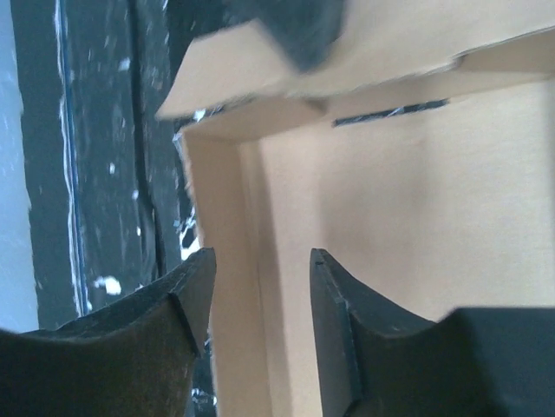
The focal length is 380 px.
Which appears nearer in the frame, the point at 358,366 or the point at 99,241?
the point at 358,366

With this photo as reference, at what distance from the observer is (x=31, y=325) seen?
327 mm

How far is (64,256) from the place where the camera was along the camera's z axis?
1.007ft

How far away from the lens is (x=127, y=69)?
27.6cm

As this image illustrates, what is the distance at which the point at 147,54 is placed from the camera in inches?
10.53

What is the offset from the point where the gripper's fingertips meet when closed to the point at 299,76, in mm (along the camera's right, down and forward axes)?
(15, -70, -4)

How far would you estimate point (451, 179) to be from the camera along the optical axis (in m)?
0.191

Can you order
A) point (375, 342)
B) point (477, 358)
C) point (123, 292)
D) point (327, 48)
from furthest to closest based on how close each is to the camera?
1. point (123, 292)
2. point (327, 48)
3. point (375, 342)
4. point (477, 358)

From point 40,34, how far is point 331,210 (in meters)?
0.280

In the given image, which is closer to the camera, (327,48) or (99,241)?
(327,48)

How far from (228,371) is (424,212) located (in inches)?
5.20

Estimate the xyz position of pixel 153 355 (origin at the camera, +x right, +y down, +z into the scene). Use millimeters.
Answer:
(-24, 29, 73)

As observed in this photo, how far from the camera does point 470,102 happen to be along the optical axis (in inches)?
7.35

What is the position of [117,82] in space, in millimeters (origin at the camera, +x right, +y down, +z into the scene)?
(-119, -93, 280)

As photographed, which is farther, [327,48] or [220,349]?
[220,349]

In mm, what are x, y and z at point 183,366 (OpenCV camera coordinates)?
(-24, 41, 97)

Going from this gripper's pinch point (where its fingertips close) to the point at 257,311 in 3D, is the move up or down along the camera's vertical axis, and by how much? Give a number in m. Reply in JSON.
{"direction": "down", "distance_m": 0.044}

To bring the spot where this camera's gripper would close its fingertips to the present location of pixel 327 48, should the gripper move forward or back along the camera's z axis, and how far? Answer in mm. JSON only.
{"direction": "back", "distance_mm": 19}

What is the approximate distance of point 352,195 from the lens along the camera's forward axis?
212 mm

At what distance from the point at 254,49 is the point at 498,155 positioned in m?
0.127

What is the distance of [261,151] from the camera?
0.232m

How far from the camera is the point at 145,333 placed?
7.1 cm

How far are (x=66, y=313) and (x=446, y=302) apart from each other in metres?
0.290

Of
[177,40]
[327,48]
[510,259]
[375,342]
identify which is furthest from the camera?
[177,40]

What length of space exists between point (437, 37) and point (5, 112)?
35.3 cm

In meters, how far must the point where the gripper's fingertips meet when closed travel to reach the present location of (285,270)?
0.085

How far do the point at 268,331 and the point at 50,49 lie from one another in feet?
0.913
